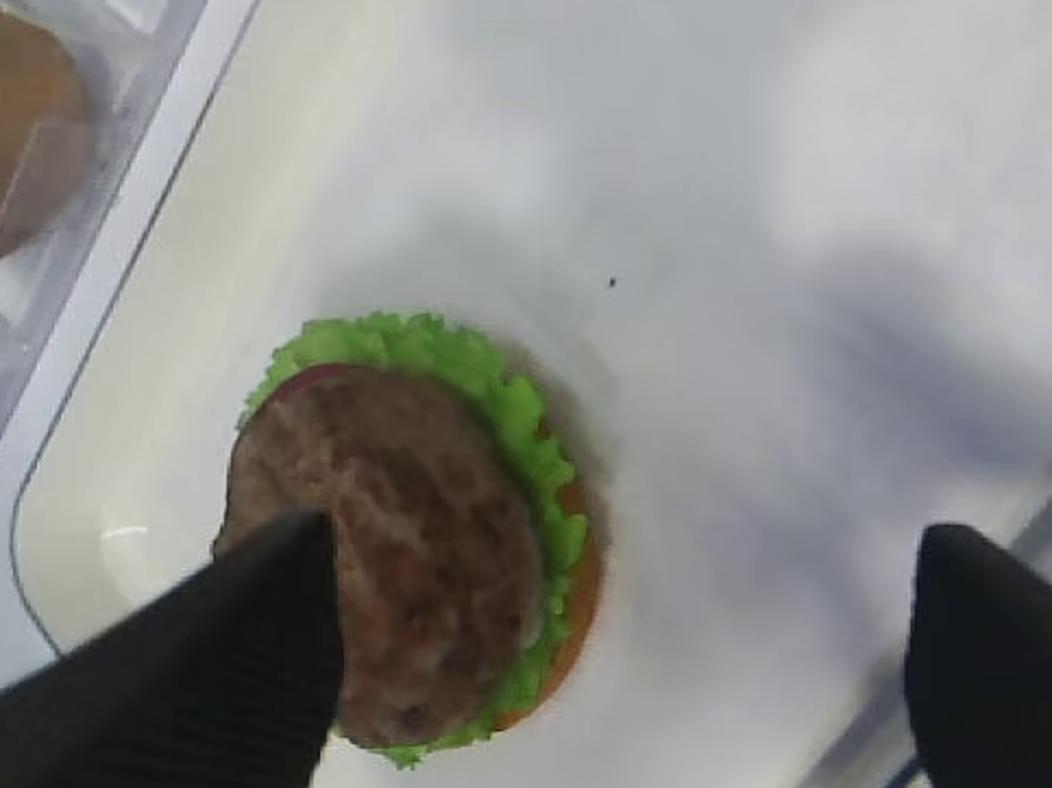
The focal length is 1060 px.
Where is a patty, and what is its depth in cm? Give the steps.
Location: (375, 447)
Opposite edges: (279, 393), (493, 692)
Size in the image = sqrt((493 - 279)^2 + (692 - 393)^2) = 368 px
Physical size ≈ 9.2 cm
Depth = focal length * physical size / size in the image = 1060 * 9.2 / 368 = 26.5 cm
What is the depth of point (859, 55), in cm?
23.2
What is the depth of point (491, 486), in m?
0.238
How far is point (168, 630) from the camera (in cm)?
8.8
